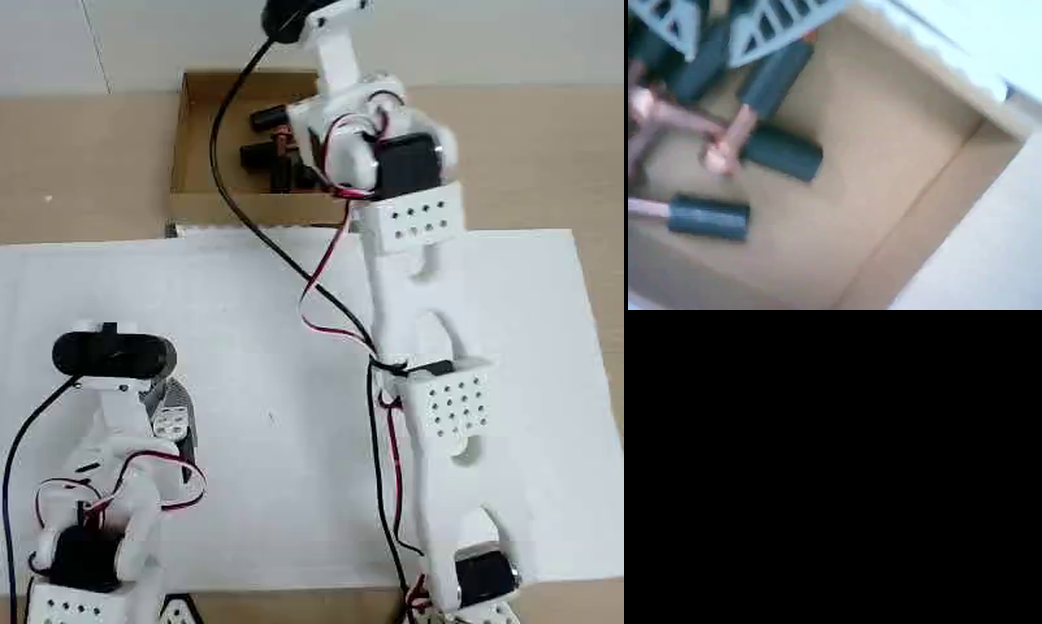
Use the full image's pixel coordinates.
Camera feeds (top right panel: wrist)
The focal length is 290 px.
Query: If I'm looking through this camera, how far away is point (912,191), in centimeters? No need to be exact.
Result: 21 cm
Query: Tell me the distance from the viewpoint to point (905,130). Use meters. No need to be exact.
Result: 0.19 m
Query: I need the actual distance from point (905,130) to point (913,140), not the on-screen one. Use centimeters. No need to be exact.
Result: 1 cm
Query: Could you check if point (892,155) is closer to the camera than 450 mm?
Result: yes
